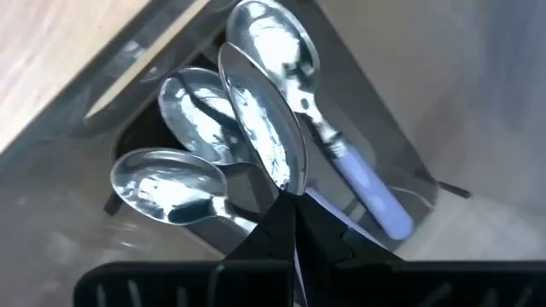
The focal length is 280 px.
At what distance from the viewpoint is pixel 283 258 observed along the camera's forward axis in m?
0.058

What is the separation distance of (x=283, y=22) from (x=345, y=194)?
98mm

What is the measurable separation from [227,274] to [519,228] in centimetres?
31.4

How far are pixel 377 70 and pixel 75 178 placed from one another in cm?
15.5

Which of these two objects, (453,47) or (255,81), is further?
(453,47)

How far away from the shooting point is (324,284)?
6.8 centimetres

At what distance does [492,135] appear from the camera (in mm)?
197

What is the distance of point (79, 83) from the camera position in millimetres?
108

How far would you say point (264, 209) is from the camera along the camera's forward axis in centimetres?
14.3

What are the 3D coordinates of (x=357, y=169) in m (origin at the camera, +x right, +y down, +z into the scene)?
(0.044, 0.007, 0.141)

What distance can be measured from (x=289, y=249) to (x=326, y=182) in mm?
95

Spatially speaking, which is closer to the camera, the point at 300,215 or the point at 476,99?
the point at 300,215

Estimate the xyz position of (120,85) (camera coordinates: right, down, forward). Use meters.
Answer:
(-0.061, -0.028, 0.112)

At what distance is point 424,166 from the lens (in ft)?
0.599

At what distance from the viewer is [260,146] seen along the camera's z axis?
0.302 ft

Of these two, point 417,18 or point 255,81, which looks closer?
point 255,81

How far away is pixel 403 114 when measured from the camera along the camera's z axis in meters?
0.164
